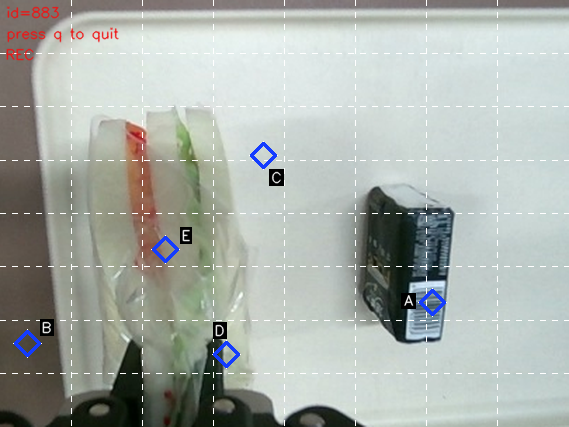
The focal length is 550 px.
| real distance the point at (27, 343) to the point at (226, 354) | 8 in |
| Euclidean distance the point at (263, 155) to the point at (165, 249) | 6 in |
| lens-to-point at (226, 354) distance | 6 in |
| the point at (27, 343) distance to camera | 13 in |
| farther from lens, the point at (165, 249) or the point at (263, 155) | The point at (263, 155) |
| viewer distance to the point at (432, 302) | 12 in |
